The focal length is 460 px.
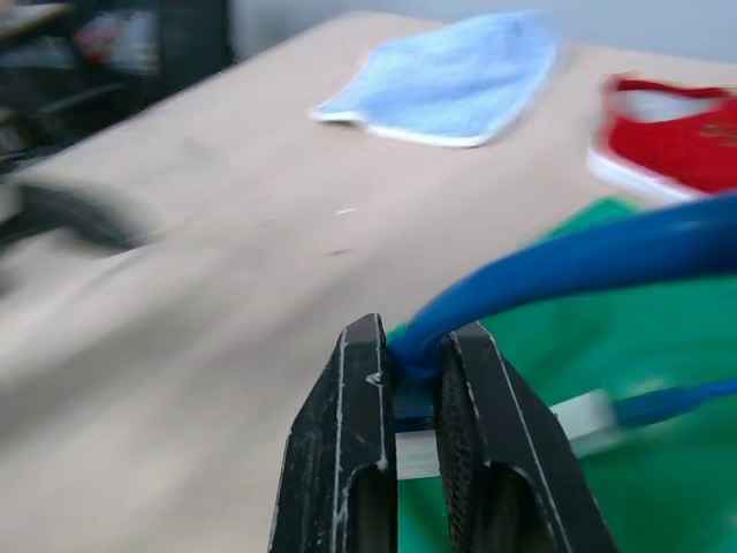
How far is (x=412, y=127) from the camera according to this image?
422mm

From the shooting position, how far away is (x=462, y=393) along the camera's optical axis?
6.8 cm

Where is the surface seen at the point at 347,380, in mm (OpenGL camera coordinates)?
(-2, -16, -70)

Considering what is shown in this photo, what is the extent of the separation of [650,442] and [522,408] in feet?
0.467

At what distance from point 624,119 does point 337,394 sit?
32.5cm

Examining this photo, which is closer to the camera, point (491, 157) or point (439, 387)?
point (439, 387)

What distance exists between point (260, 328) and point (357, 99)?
29.4cm

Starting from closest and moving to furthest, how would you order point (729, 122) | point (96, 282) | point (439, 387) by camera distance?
point (439, 387), point (729, 122), point (96, 282)

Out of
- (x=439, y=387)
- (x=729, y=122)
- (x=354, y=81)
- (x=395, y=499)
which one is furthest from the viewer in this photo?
(x=354, y=81)

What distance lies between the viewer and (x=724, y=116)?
0.273m

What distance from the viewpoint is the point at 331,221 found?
0.359 meters

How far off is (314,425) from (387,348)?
20 mm

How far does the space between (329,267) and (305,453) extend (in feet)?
0.854

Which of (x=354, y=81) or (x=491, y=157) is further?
(x=354, y=81)

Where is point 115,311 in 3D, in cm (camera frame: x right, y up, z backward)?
(-18.5, -2.5, -33.8)

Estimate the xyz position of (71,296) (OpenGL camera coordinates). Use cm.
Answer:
(-23.7, -1.5, -36.5)

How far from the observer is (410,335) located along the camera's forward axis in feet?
0.239

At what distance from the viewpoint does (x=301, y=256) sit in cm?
33.6

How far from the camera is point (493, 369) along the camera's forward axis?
71 millimetres

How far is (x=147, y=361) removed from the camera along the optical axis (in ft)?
0.965

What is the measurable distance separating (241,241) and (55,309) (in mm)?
157

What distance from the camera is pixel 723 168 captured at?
25.8 centimetres
